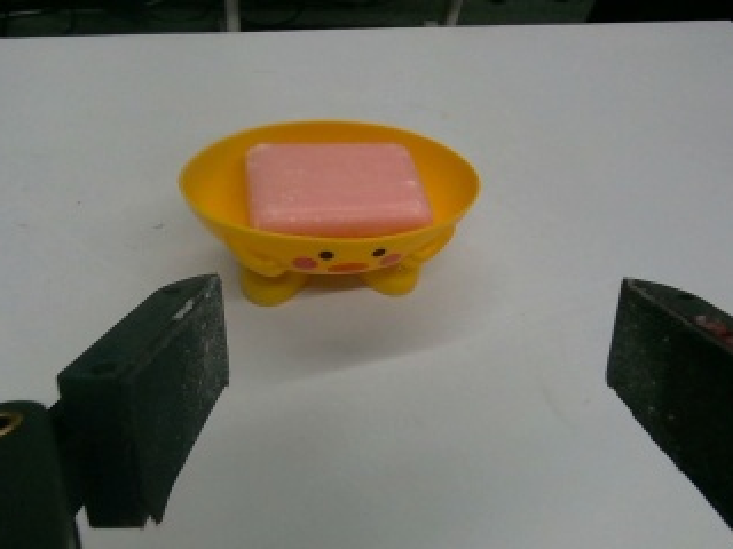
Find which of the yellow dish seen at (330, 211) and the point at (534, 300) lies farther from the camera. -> the point at (534, 300)
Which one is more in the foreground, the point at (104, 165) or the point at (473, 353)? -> the point at (473, 353)
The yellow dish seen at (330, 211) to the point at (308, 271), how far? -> ~3 centimetres
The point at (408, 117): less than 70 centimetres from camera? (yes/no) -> yes
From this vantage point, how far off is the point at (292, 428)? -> ~20 centimetres
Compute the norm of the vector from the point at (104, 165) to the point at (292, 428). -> ~18 centimetres
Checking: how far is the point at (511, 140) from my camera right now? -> ~35 centimetres
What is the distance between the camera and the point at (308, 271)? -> ~21 centimetres
